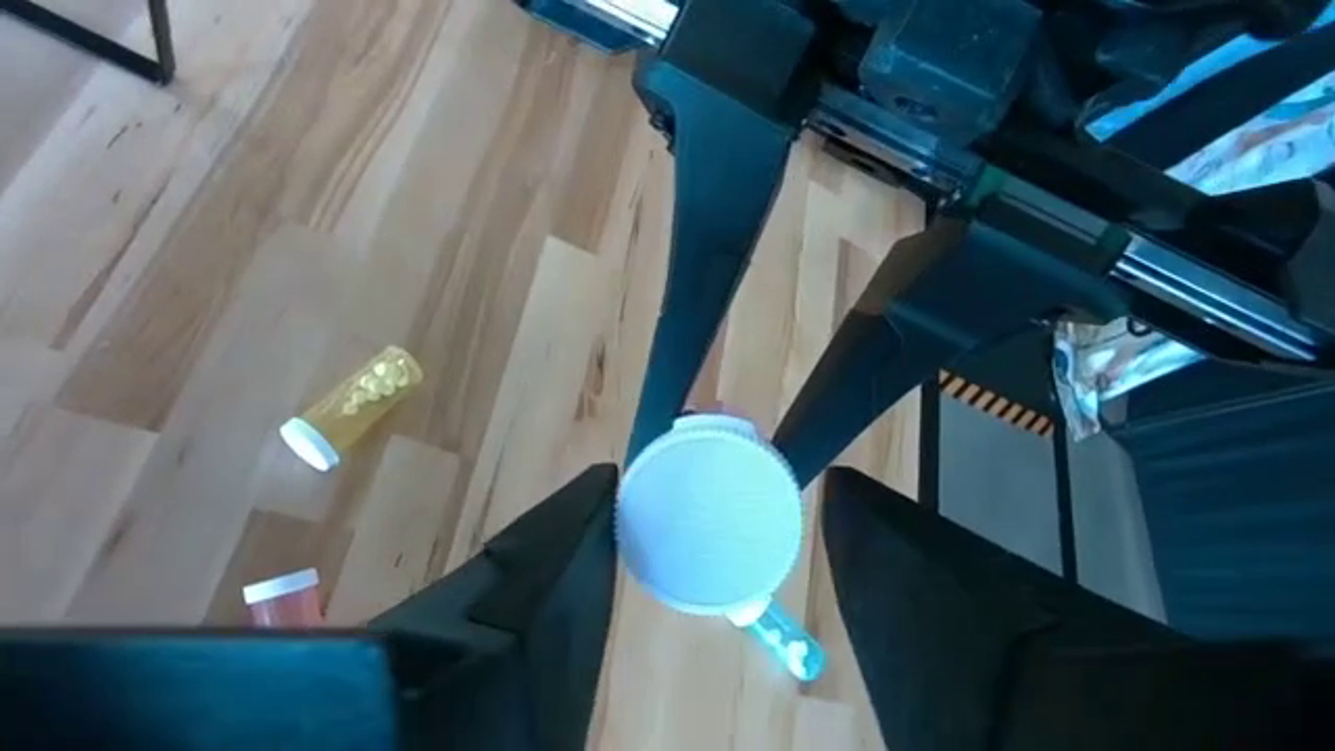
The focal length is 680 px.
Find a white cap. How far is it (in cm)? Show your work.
Position in the image: (712, 493)
Opposite edges: (644, 451), (778, 585)
Size in pixels = sqrt((778 - 644)^2 + (585 - 451)^2) = 190 px
Physical size ≈ 2.8 cm
Depth = focal length * physical size / size in pixels = 680 * 2.8 / 190 = 10.0 cm
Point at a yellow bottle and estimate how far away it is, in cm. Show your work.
Position in the image: (322, 434)
Opposite edges: (298, 455), (406, 350)
Size in pixels = sqrt((406 - 298)^2 + (455 - 350)^2) = 151 px
Physical size ≈ 6.8 cm
Depth = focal length * physical size / size in pixels = 680 * 6.8 / 151 = 30.6 cm
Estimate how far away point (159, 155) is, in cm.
31.2
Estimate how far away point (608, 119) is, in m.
0.449
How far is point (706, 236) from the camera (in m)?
0.133
